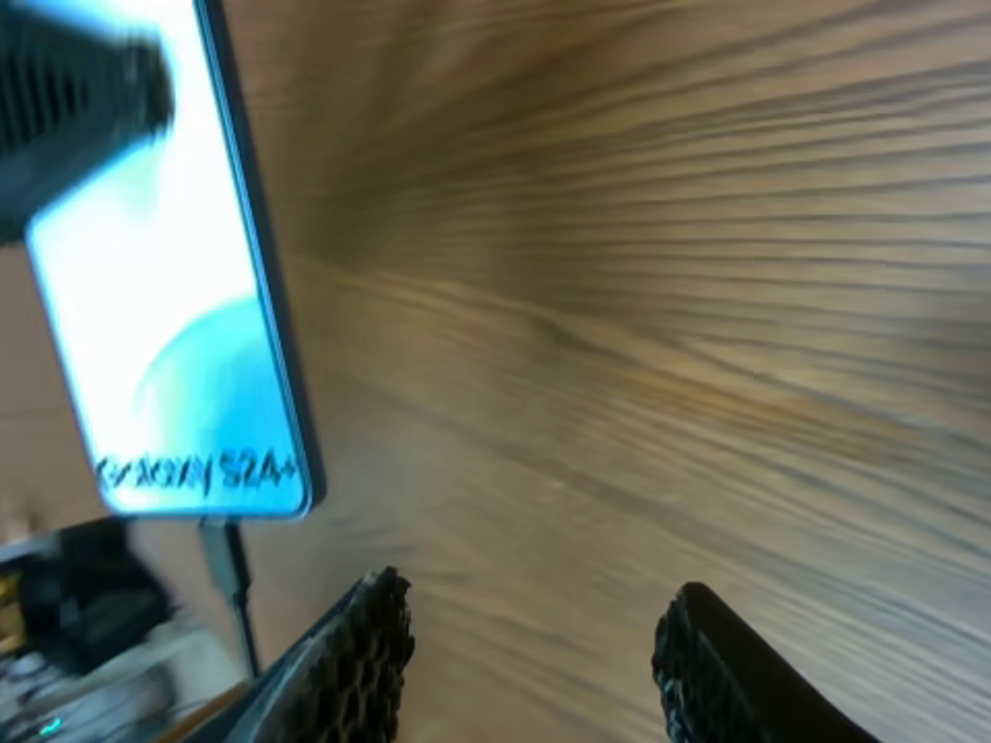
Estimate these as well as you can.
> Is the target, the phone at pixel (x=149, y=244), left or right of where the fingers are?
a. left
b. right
a
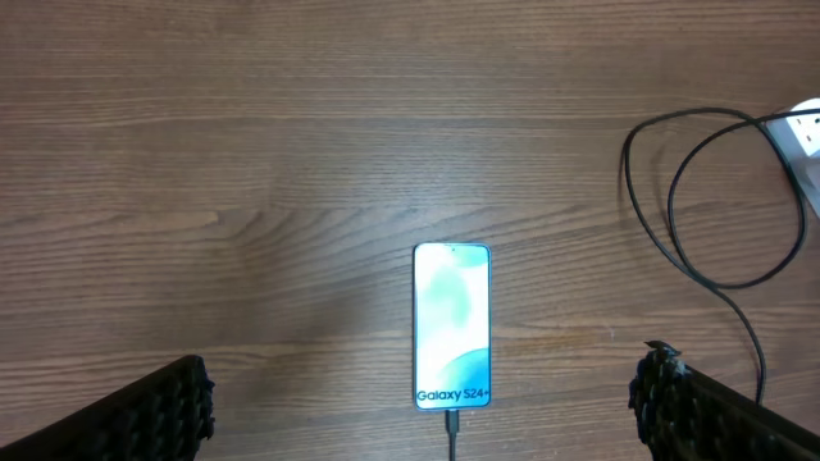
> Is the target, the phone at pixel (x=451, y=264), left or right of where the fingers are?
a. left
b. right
b
